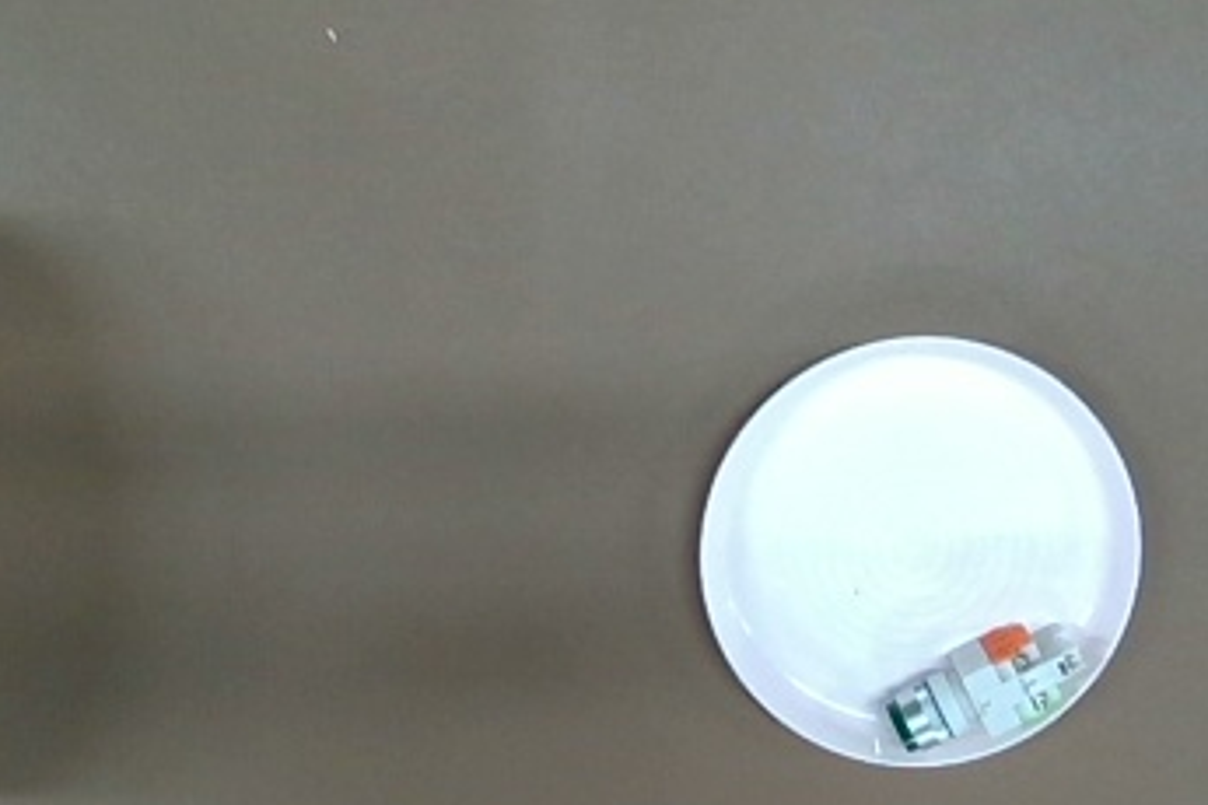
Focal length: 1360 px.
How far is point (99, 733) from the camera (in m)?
0.60
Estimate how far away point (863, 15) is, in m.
0.54
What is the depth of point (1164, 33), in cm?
54.3
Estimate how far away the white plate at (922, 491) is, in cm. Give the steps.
Physical size ~ 18.4 cm
Edges: (702, 551), (1139, 551)
Size in the image = 1139 - 702 = 437 px
Distance from the camera = focal length * physical size / size in the image = 1360 * 18.4 / 437 = 57.3 cm
